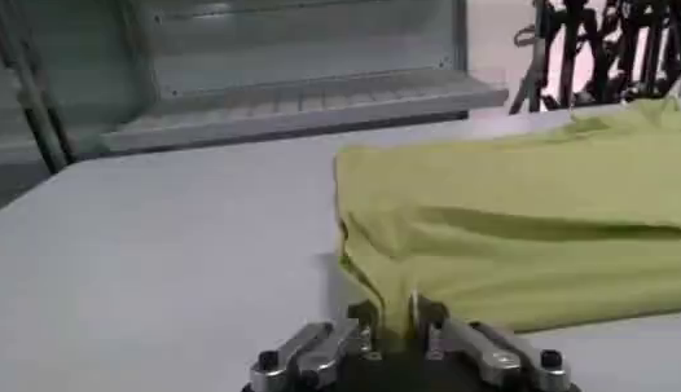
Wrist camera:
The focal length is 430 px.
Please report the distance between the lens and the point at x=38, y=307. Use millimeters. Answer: The point at x=38, y=307 sits about 250 mm away.
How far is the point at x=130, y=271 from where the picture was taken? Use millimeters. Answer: The point at x=130, y=271 sits about 274 mm away.
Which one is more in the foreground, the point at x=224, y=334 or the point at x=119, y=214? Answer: The point at x=224, y=334 is nearer.
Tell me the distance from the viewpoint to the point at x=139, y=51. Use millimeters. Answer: I'd estimate 1200 mm.
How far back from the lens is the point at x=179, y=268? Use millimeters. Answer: About 270 mm.
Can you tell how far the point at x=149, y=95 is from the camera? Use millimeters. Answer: It's 1208 mm away.
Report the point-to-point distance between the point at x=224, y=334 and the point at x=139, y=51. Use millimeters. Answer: Somewhere around 1192 mm.
